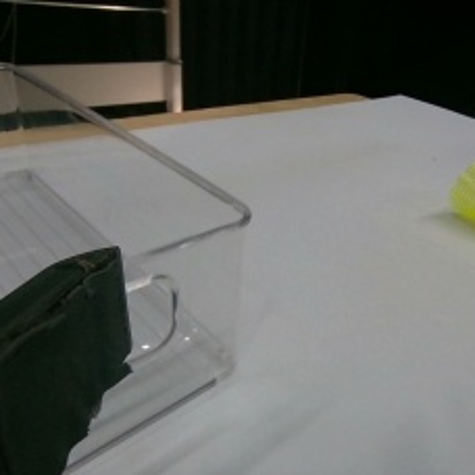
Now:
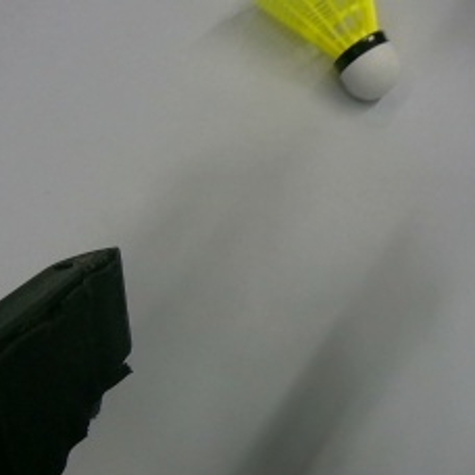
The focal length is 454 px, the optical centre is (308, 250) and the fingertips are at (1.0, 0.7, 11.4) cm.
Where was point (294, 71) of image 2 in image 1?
out of view
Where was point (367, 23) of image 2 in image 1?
out of view
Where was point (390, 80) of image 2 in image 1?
out of view
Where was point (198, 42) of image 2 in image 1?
[411, 223]
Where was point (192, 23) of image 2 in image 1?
[410, 213]
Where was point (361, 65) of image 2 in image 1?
out of view
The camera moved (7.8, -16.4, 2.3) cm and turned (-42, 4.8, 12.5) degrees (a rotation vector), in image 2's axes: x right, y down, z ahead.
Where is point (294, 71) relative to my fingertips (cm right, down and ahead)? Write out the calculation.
Match in image 1: out of view, so can't triangulate
Depth by eye ≈ 22.3 cm
Right of the camera = (x − centre x) × depth / focal length = (294 − 308) × 22.3 / 454 = -0.7 cm
Down from the camera = (y − centre y) × depth / focal length = (71 − 250) × 22.3 / 454 = -8.8 cm
From the fingertips = (right, down, depth) − fingertips = (-0.7, -8.8, 22.3) − (1.0, 0.7, 11.4) = (-1.7, -9.5, 10.9) cm
Would the fingertips close on that exact spot? no
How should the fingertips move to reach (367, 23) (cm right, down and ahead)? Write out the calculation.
Match in image 1: out of view, so can't triangulate
Depth by eye ≈ 19.9 cm
Right of the camera = (x − centre x) × depth / focal length = (367 − 308) × 19.9 / 454 = 2.6 cm
Down from the camera = (y − centre y) × depth / focal length = (23 − 250) × 19.9 / 454 = -9.9 cm
From the fingertips = (right, down, depth) − fingertips = (2.6, -9.9, 19.9) − (1.0, 0.7, 11.4) = (1.6, -10.6, 8.5) cm
Would the fingertips close on that exact spot? no
